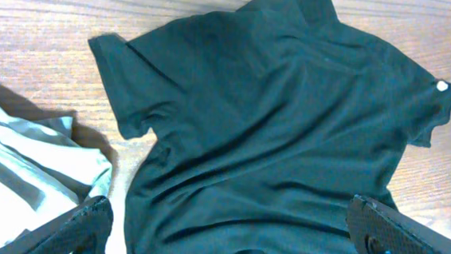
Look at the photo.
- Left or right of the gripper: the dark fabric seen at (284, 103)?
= right
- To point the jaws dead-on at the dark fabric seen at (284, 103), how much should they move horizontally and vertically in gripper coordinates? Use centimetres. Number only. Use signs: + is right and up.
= 8.6, -9.0
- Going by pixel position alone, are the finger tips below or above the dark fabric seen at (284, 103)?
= below
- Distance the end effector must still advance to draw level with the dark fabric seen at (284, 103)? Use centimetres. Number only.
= 30.9
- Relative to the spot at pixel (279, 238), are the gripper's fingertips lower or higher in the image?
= higher
